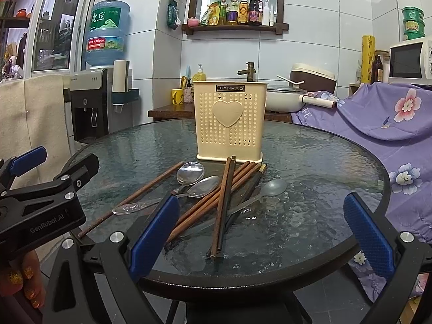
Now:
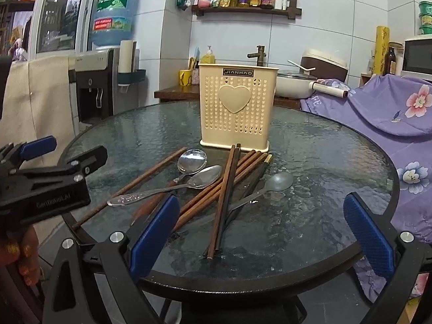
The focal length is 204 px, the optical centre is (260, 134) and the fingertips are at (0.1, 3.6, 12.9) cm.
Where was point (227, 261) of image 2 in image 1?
[229, 260]
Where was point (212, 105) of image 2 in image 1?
[207, 120]
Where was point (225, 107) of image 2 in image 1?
[219, 121]
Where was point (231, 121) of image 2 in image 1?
[225, 134]
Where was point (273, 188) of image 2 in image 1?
[268, 194]
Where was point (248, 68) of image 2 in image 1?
[239, 84]
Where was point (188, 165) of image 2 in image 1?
[187, 176]
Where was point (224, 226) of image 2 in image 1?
[224, 229]
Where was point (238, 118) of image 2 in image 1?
[232, 132]
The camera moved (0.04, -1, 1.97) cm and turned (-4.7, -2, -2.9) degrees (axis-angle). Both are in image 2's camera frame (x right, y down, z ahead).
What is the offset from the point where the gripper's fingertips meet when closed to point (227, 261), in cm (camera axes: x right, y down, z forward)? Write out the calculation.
Same point in image 1: (229, 260)
Lens distortion: noticeable, but triangulation still works here
Corrected for the turn = (229, 260) rotated by (4.7, 2, 2.9) degrees = (232, 236)
Shift in y = 236 - 261 = -25 px
Pixels from centre = 236 - 134 = 102 px
Depth = (focal length · move down - pixels from centre · move ahead) / shift = (204 · (-1) - 102 · 1.97) / (-25) = (-204 - 200.94) / (-25) = -404.94 / (-25) = 16.2 cm
Right of the camera ≈ -3.0 cm
Down from the camera ≈ 11.8 cm
From the fingertips = (right, down, depth) - fingertips = (-3.0, 11.8, 16.2) - (0.1, 3.6, 12.9) = (-3.1, 8.2, 3.3) cm
Would the fingertips close on that exact spot? no
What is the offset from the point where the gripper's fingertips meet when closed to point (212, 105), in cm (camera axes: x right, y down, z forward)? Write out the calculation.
Same point in image 1: (207, 120)
Lens distortion: small
Corrected for the turn = (207, 120) rotated by (4.7, 2, 2.9) degrees = (215, 101)
Shift in y = 101 - 105 = -4 px, too small to triangulate
Depth by eye ≈ 36.1 cm
Right of the camera ≈ -8.7 cm
Down from the camera ≈ -5.4 cm
From the fingertips = (right, down, depth) - fingertips = (-8.7, -5.4, 36.1) - (0.1, 3.6, 12.9) = (-8.8, -9.0, 23.2) cm
Would the fingertips close on that exact spot? no
